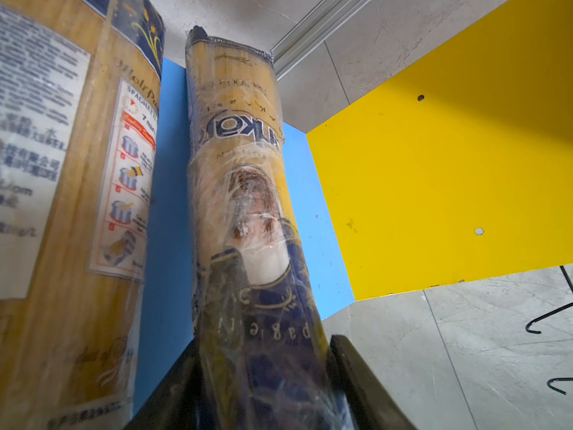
Prompt: Estimate, in the real 3D scene, the distance from point <451, 361> to point <468, 291>. Report lengths in cm. No need to be exact. Answer in JSON.
Response: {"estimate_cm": 10}

Prompt: Estimate, in the real 3D scene, the distance from point <523, 312> to point <223, 303>. Report lengths in cm. No need to be exact. Answer in JSON.
Response: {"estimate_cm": 43}

Prompt: Estimate, in the real 3D scene, the distance from point <10, 179> to point <234, 138>. Report lengths in cm. No need to be exact. Answer in JSON.
Response: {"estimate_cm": 7}

Prompt: For point <523, 312> and point <10, 179>, whose distance to the camera is larger? Answer in JSON.
Response: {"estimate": "point <523, 312>"}

Prompt: Determine whether point <208, 332> or point <468, 291> is closer to the camera. Answer in JSON.
Response: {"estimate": "point <208, 332>"}

Prompt: Check: point <451, 361> nearer than 30 centimeters to camera? Answer in JSON.
Response: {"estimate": false}

Prompt: Depth estimate for point <223, 303>, please. Report lengths in cm. No need to be exact. Answer in JSON.
Response: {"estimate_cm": 8}

